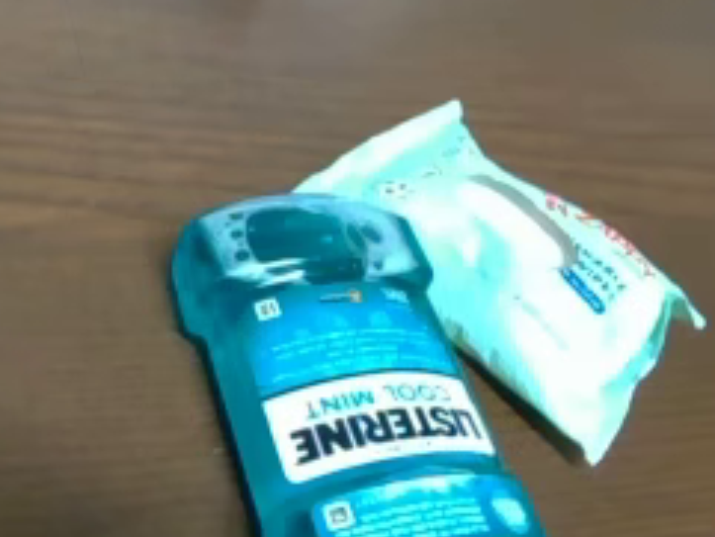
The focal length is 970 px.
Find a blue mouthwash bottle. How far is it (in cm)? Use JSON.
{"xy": [399, 526], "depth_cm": 21.5}
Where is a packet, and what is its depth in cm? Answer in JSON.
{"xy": [556, 304], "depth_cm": 28.6}
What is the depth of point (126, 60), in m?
0.39
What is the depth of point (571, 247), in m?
0.30
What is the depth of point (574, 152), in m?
0.41
